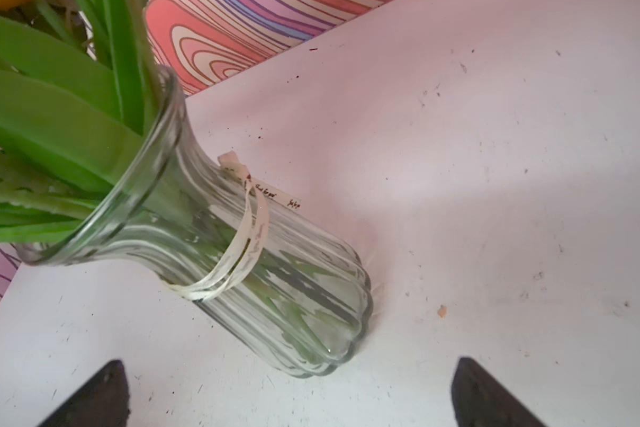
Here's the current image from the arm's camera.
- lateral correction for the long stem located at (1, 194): left
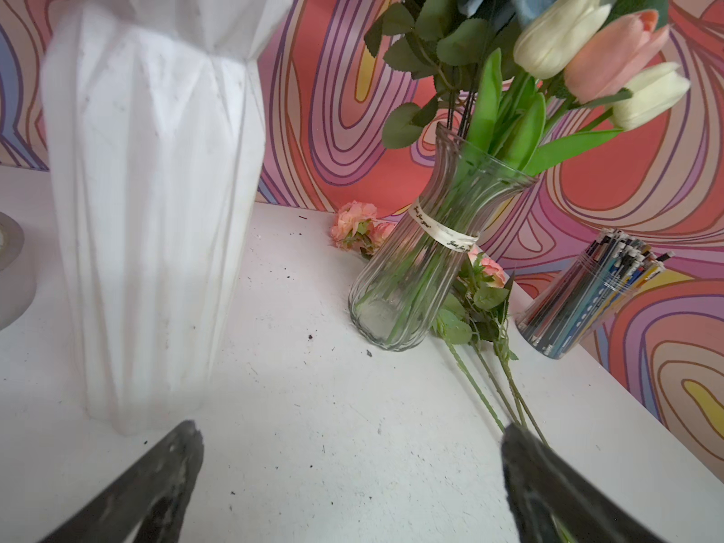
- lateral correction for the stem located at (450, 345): right
